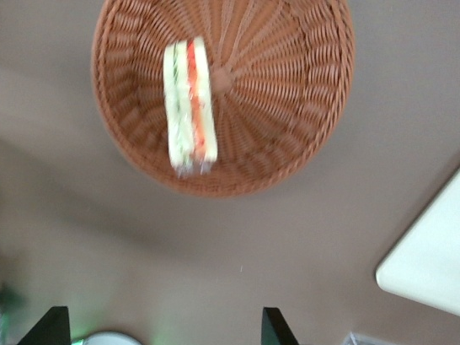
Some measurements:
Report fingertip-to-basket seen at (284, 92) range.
34.1 centimeters.
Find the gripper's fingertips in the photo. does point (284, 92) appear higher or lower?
Higher.
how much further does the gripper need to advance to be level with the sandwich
21.1 centimeters.
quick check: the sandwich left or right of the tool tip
Right.
